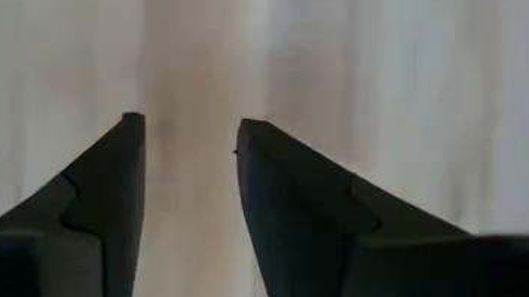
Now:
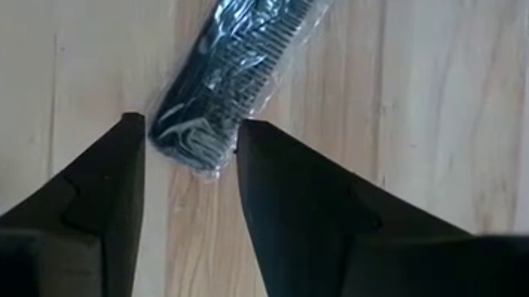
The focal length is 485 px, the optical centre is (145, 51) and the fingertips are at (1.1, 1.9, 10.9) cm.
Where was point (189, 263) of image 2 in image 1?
[160, 241]
